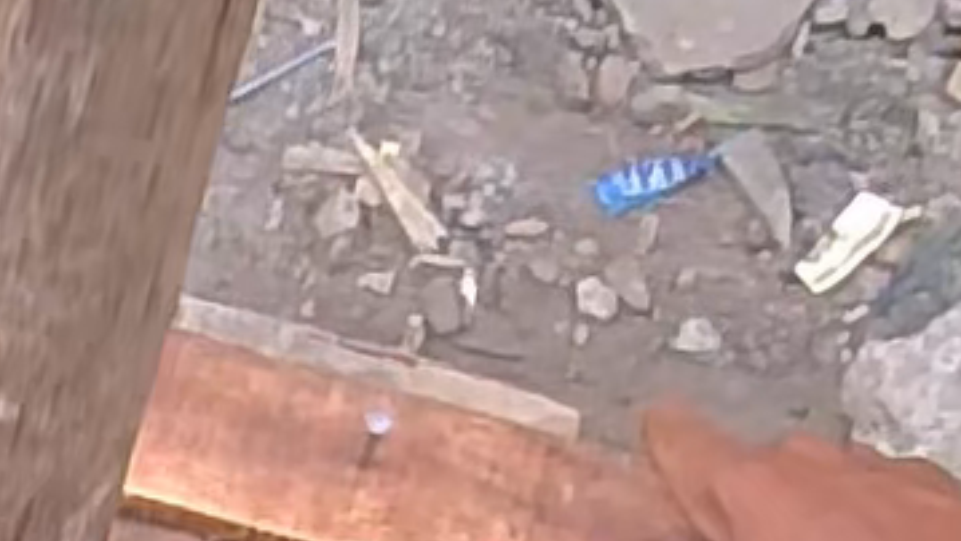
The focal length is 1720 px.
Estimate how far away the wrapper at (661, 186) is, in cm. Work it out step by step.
Edges: (593, 195), (716, 160)
Physical size: about 5.2 cm
Size in the image = sqrt((716 - 593)^2 + (195 - 160)^2) = 128 px
Distance = focal length * physical size / size in the image = 1720 * 5.2 / 128 = 69.9 cm
